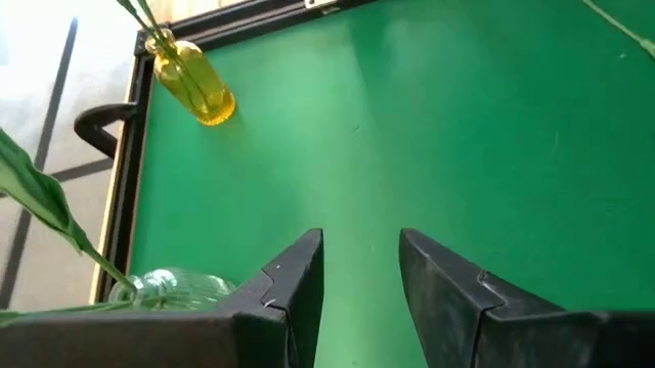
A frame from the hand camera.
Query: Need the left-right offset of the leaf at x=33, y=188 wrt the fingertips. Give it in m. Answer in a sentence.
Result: The horizontal offset in the image from the tool tip to the leaf at x=33, y=188 is 0.162 metres to the left.
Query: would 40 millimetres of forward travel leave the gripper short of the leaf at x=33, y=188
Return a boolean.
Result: True
